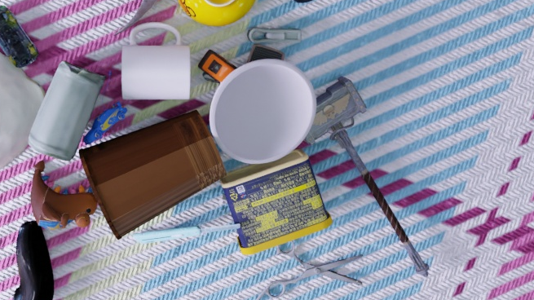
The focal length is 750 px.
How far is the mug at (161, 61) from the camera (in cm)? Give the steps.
Edge pixels: (155, 21), (155, 100)
Physical size across the line of sight ≈ 10.8 cm
Size in the image = 100 − 21 = 79 px
Distance = focal length × physical size / size in the image = 750 × 10.8 / 79 = 102.5 cm
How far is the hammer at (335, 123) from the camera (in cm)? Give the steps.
Edge pixels: (344, 76), (422, 275)
Physical size across the line of sight ≈ 30.9 cm
Size in the image = √((422 − 344)² + (275 − 76)²) = 214 px
Distance = focal length × physical size / size in the image = 750 × 30.9 / 214 = 108.3 cm
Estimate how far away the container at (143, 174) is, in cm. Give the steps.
Edge pixels: (93, 195), (213, 138)
Physical size across the line of sight ≈ 18.0 cm
Size in the image = √((213 − 93)² + (195 − 138)²) = 133 px
Distance = focal length × physical size / size in the image = 750 × 18.0 / 133 = 101.5 cm
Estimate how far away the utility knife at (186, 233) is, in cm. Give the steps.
Edge pixels: (133, 238), (240, 226)
Physical size across the line of sight ≈ 15.2 cm
Size in the image = √((240 − 133)² + (238 − 226)²) = 108 px
Distance = focal length × physical size / size in the image = 750 × 15.2 / 108 = 105.6 cm
